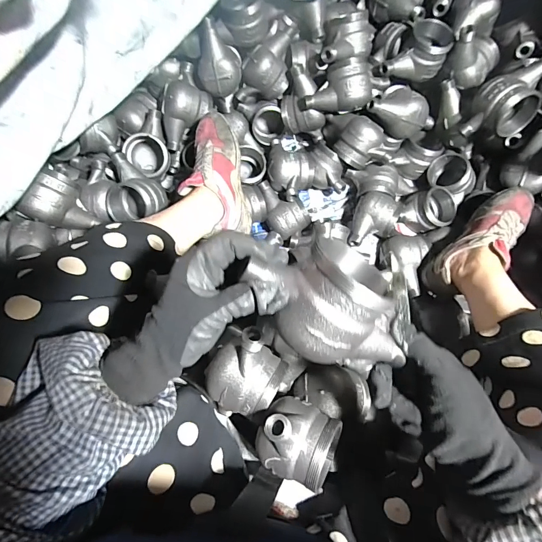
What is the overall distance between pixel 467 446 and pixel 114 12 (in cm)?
75.4

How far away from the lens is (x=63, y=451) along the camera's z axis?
0.251 metres

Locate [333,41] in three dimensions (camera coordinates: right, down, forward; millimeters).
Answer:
(115, -421, 637)

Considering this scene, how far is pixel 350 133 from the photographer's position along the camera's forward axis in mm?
672

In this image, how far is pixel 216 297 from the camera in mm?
257

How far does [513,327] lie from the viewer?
1.449 ft

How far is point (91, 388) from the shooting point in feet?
0.798

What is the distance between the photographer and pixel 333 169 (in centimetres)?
71.1

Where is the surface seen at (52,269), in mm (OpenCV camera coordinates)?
(-218, -2, 347)

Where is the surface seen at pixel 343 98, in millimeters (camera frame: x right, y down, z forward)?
(136, -323, 648)

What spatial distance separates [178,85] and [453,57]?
0.513 m

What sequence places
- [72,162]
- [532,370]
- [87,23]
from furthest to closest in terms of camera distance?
[72,162] > [87,23] > [532,370]

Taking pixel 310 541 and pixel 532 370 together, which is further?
pixel 532 370

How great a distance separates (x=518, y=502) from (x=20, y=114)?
690mm

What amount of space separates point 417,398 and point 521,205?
49.1cm

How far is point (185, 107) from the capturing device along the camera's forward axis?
65.0 cm

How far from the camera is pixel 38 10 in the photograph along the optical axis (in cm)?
39.3

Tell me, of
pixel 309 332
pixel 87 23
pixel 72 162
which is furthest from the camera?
pixel 72 162

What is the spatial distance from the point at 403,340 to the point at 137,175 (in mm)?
524

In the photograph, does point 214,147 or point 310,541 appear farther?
point 214,147

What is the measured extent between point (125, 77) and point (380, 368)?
612 mm

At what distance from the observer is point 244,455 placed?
43.1 cm

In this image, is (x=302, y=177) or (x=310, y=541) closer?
(x=310, y=541)
